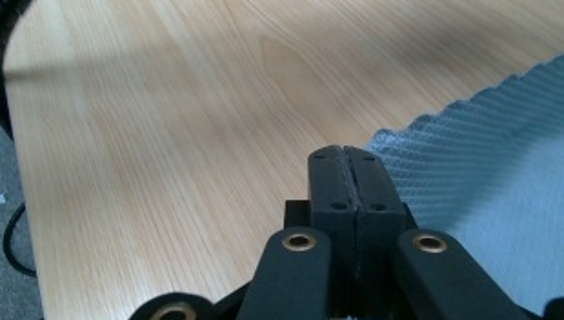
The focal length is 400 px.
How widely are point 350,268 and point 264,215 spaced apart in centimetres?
9.0

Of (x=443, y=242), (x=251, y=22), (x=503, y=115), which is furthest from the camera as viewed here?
(x=251, y=22)

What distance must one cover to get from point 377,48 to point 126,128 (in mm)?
145

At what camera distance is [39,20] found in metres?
0.261

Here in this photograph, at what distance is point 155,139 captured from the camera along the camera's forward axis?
196 mm

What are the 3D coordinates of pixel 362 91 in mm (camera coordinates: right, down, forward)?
(43, -36, 209)

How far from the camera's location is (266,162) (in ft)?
0.603

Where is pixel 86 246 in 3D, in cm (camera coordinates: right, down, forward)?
(-7.9, 3.5, 16.3)

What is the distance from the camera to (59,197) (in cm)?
17.9

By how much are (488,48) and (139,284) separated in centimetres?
22.1

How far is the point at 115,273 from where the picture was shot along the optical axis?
155 mm

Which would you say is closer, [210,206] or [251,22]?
[210,206]

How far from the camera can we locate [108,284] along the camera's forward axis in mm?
153

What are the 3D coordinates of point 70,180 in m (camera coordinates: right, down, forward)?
(-0.095, 0.010, 0.184)

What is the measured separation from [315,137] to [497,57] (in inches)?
4.76

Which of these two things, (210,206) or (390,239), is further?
(210,206)

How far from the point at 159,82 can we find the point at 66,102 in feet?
0.158

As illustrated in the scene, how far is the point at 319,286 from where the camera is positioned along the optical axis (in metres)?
0.061

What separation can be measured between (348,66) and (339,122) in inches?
1.71

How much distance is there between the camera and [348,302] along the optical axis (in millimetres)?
81

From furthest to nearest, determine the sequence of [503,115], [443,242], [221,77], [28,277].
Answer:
[28,277], [221,77], [503,115], [443,242]

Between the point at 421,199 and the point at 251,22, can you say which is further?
the point at 251,22

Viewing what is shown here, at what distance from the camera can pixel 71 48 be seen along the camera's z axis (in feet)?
0.798
